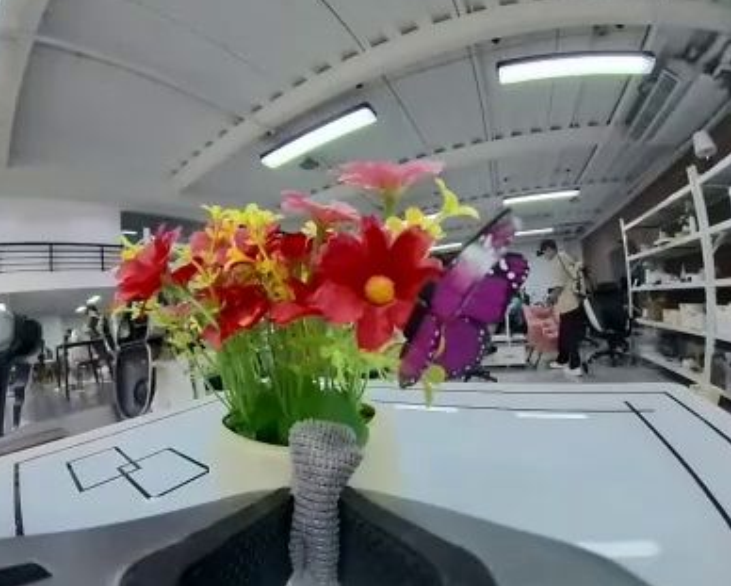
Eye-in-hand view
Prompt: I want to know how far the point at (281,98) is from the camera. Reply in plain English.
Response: Measured from the camera, the point at (281,98) is 7.7 feet away.

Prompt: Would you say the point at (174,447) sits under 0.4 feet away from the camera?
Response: No

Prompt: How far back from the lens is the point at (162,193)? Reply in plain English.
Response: Measured from the camera, the point at (162,193) is 10.4 feet away.

